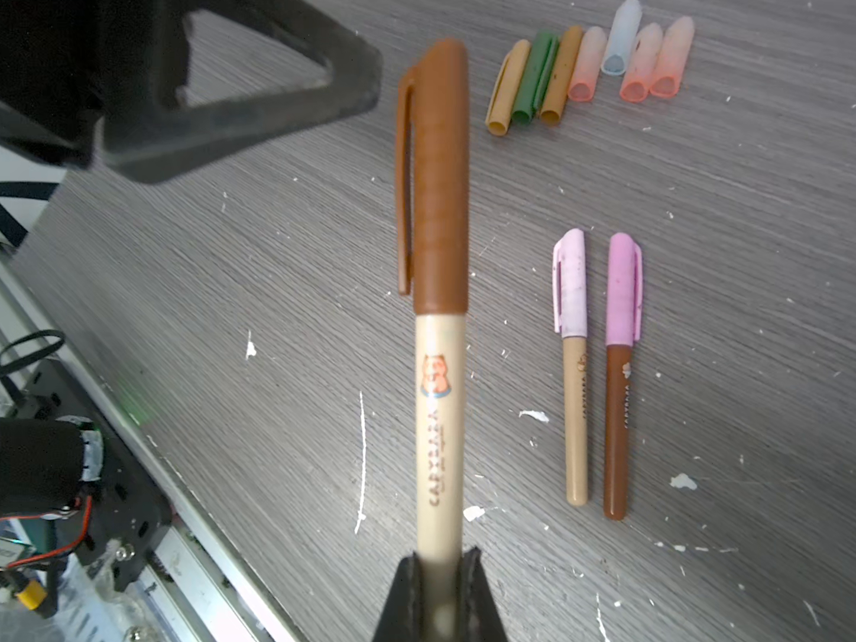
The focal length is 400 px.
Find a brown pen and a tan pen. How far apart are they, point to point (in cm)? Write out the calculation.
Brown pen: pixel (623, 288), depth ~ 20.7 cm
Tan pen: pixel (568, 263), depth ~ 21.9 cm
Gap in the image plane ~ 2.9 cm
Depth gap = 21.9 - 20.7 = 1.2 cm
Total distance = sqrt(gap in the image plane**2 + depth gap**2) = sqrt(2.9**2 + 1.2**2) = 3.1 cm
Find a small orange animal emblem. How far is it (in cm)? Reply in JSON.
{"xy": [434, 371], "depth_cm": 8.0}
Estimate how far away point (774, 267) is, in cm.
19.9
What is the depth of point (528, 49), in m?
0.257
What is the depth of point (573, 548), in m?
0.201
